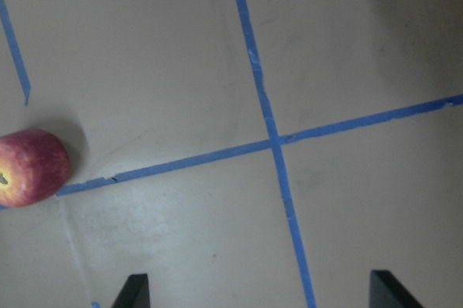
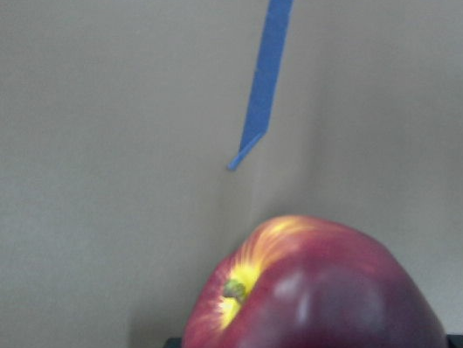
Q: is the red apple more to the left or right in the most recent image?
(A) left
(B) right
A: B
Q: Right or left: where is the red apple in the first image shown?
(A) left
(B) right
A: A
